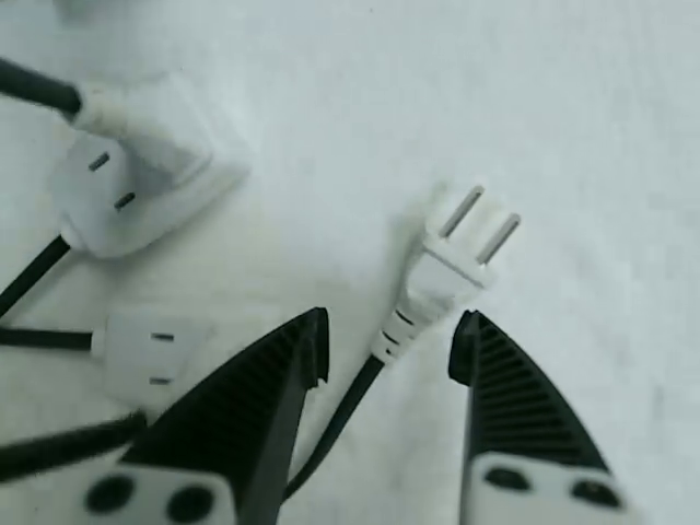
range to the white two-prong plug seen at 457,259 (meters) ... 0.131
camera-to-large white outlet socket seen at 129,178 distance (meters) ... 0.129
lens-to-pixel 23,144 distance (meters) ... 0.146
farther item, pixel 489,275 vs pixel 61,428 ... pixel 61,428
depth of pixel 105,57 (meters) ... 0.139
pixel 111,35 camera range (meters) ... 0.139
pixel 183,253 camera range (meters) ... 0.142
